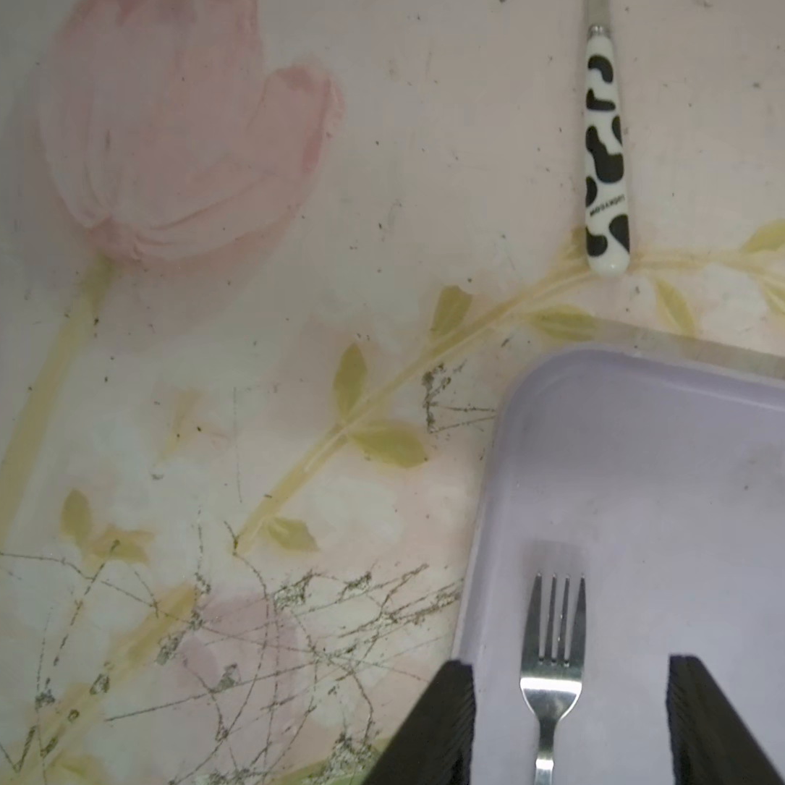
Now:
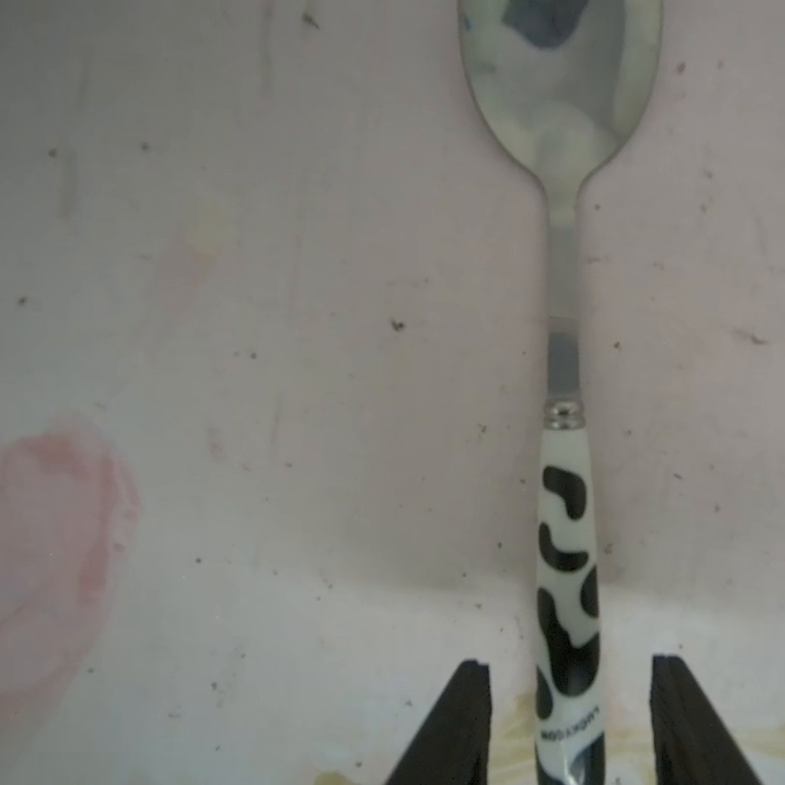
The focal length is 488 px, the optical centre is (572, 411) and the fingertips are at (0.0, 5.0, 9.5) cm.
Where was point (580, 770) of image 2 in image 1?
[616, 228]
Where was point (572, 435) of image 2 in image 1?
[604, 40]
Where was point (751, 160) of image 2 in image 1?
out of view
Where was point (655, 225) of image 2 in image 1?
out of view
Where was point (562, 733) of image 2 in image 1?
[603, 206]
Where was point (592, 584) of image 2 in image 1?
[618, 125]
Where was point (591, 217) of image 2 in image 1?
out of view
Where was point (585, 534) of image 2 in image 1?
[613, 93]
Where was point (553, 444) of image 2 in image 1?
[594, 44]
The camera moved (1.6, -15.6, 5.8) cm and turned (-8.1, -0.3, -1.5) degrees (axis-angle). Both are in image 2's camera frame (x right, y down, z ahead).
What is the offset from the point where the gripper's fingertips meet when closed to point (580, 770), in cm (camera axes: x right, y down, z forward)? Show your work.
Match in image 1: (616, 228)
Lens distortion: small
With the camera's turn undone = (616, 228) rotated by (8.1, 0.3, 1.5) degrees = (628, 146)
Disparity in y = 146 - 770 = -624 px
Pixels from centre = 146 - 411 = -265 px
Depth = (focal length × move down - pixels from centre × move ahead) / disparity = (488 × (-15.6) - (-265) × 5.8) / (-624) = (-7612.8 - (-1537)) / (-624) = -6075.8 / (-624) = 9.7 cm
Right of the camera ≈ 0.2 cm
Down from the camera ≈ 6.7 cm
From the fingertips = (right, down, depth) - fingertips = (0.2, 6.7, 9.7) - (0.0, 5.0, 9.5) = (0.2, 1.7, 0.2) cm
Would closing now pinch that exact spot? maybe
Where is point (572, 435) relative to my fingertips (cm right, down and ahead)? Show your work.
Match in image 1: (604, 40)
Lens distortion: small, but non-square pixels can throw off triangulation
Depth ≈ 10.2 cm
Right of the camera = (x - centre x) × depth / focal length = (572 - 572) × 10.2 / 488 = 0.0 cm
Down from the camera = (y - centre y) × depth / focal length = (435 - 411) × 10.2 / 488 = 0.5 cm
From the fingertips = (right, down, depth) - fingertips = (0.0, 0.5, 10.2) - (0.0, 5.0, 9.5) = (0.0, -4.5, 0.7) cm
Would closing now pinch that exact spot? no
